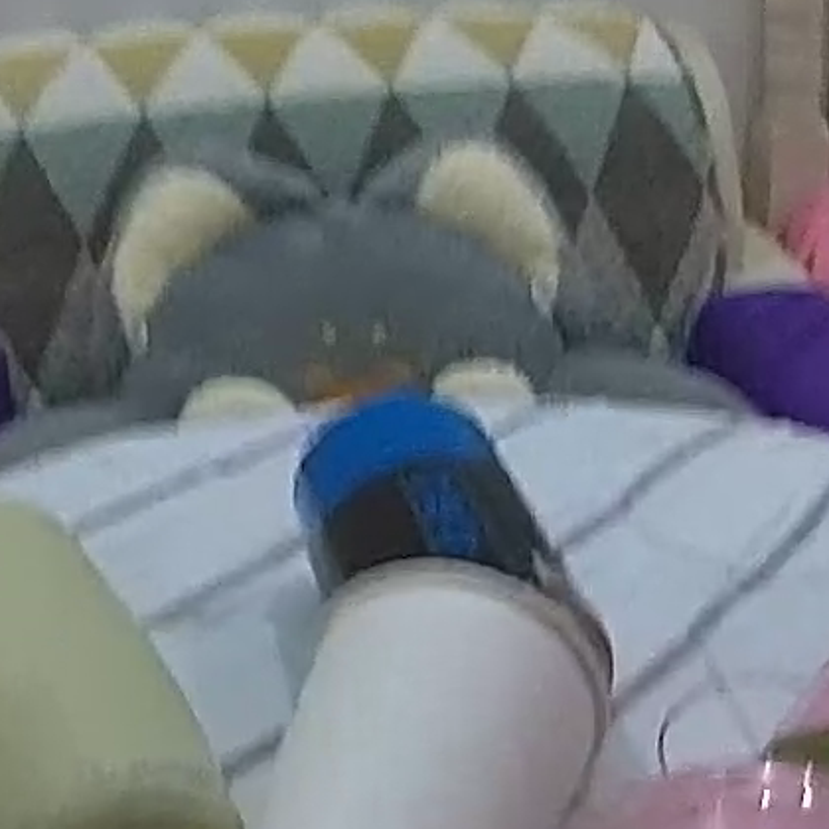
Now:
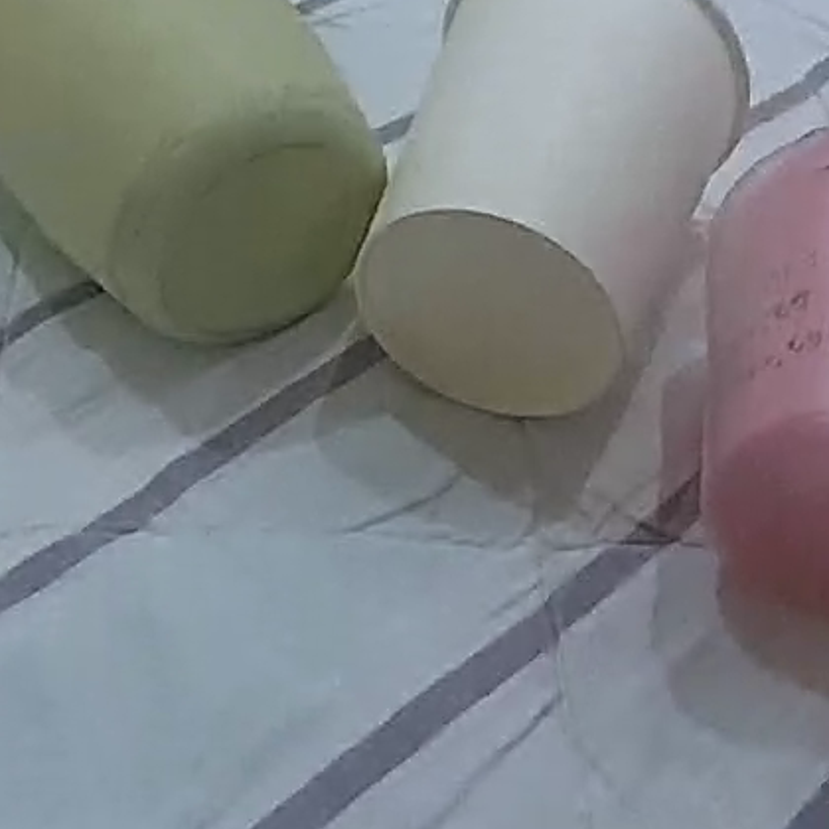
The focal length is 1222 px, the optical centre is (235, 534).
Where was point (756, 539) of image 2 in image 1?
out of view
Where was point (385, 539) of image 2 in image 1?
out of view
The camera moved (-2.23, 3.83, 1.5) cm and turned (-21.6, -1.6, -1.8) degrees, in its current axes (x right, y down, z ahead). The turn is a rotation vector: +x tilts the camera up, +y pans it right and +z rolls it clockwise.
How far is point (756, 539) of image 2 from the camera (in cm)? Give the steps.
In image 1: out of view, so can't triangulate
Estimated depth ≈ 19.4 cm
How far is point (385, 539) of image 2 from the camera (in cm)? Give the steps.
In image 1: out of view, so can't triangulate
Estimated depth ≈ 21.8 cm
